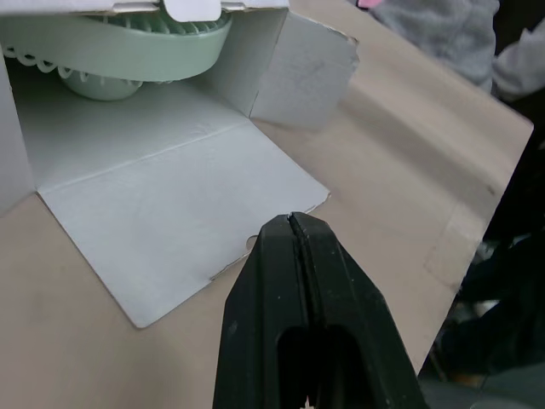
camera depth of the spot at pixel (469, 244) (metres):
0.258
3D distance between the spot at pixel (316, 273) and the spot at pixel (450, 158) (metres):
0.337
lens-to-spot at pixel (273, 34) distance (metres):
0.212
